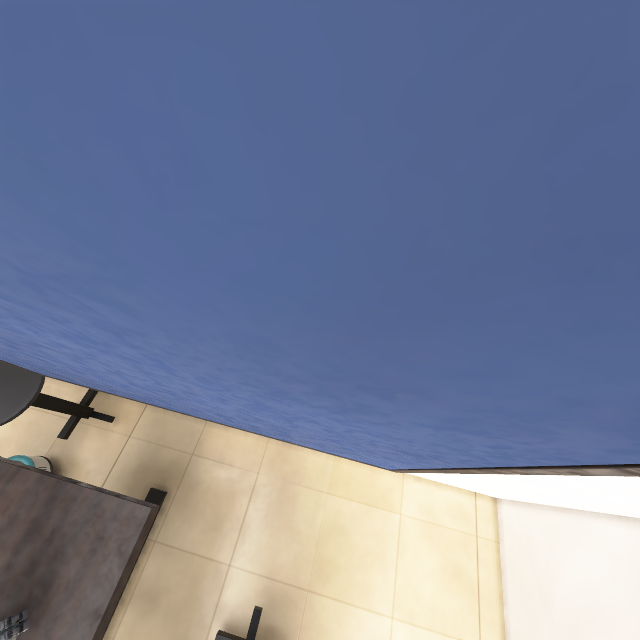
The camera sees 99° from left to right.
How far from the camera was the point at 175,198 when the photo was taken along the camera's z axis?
109 millimetres

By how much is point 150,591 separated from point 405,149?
2220 mm

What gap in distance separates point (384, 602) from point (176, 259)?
6.748 feet

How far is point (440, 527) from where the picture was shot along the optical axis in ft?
5.285

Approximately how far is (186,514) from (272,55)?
6.924 feet

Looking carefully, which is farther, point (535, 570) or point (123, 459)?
point (123, 459)

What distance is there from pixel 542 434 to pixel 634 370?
0.151 meters

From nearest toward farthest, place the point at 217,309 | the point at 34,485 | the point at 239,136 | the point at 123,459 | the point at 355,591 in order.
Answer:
1. the point at 239,136
2. the point at 217,309
3. the point at 34,485
4. the point at 355,591
5. the point at 123,459

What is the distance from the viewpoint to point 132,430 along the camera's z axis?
1818mm

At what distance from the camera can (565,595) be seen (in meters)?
1.146

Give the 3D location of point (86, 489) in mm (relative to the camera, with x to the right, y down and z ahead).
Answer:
(-848, 616, 985)

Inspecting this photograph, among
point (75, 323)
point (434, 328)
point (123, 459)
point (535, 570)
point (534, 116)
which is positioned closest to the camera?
point (534, 116)

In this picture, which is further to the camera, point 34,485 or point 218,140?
point 34,485

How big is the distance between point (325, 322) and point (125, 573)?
1.283 metres

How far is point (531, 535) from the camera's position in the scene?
1378mm

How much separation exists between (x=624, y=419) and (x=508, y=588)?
2023 mm

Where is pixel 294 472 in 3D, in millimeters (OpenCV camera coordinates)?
(-162, 971, 1727)

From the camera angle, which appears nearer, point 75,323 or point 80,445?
point 75,323

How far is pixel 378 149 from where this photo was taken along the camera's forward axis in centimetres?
7.5

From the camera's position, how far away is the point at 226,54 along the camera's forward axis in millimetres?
65

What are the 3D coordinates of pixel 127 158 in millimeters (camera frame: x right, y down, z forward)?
(-69, -58, 98)

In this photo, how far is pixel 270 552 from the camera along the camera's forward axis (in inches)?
60.32

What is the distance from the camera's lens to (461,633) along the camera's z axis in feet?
4.586
